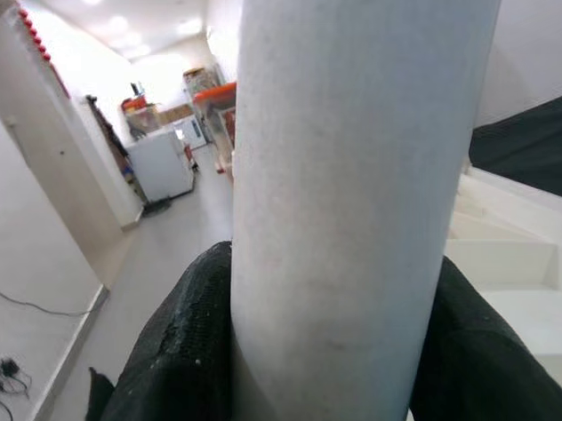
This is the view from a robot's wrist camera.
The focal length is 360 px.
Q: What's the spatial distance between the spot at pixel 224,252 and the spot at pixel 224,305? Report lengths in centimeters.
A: 1.4 cm.
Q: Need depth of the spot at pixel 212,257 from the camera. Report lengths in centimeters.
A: 7.7 cm.
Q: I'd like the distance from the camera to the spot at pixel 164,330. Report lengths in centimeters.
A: 6.1 cm.
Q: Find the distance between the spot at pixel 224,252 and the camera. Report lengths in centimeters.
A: 7.8 cm.
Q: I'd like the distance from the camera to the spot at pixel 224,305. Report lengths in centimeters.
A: 6.8 cm.
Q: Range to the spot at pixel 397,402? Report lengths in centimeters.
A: 6.4 cm.
